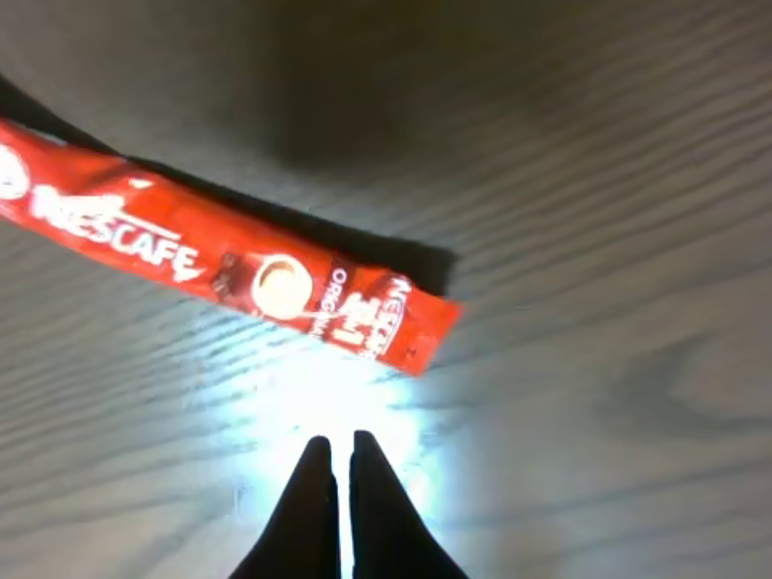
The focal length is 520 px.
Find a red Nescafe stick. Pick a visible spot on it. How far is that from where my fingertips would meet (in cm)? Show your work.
Where the fingertips would meet: at (328, 479), depth ≈ 9.5 cm
Red Nescafe stick: at (176, 250), depth ≈ 15.0 cm
Ahead = object depth - fingertip depth = 15.0 - 9.5 = 5.5 cm
Right of the fingertips ≈ -4.4 cm
Down from the fingertips ≈ -4.5 cm
Straight-line distance = √(ahead² + right² + down²) = √(5.5² + (-4.4)² + (-4.5)²) = 8.4 cm
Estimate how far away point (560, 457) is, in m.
0.181
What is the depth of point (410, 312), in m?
0.157
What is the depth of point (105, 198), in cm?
14.6
